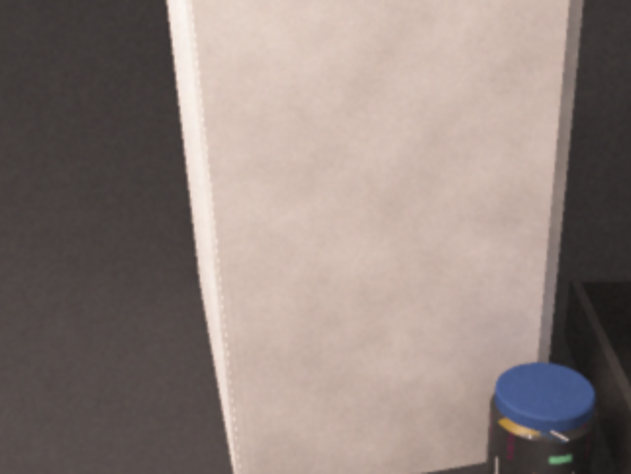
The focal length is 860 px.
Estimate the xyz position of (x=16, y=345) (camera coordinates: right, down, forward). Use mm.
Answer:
(-349, 128, 1013)

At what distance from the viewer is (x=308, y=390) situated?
71.8 centimetres

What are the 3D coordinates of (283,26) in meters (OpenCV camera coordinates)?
(-0.022, -0.142, 0.589)

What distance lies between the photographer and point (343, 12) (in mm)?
593

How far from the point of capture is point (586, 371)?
878 millimetres

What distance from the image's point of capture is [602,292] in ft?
3.095

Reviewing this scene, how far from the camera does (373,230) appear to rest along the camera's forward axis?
667 mm

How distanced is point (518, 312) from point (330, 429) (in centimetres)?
19.0

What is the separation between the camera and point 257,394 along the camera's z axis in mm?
709

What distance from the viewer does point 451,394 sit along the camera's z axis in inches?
29.53

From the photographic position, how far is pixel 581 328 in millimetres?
901

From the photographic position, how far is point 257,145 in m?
0.620

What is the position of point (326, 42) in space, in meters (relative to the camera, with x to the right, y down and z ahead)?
(0.008, -0.134, 0.599)
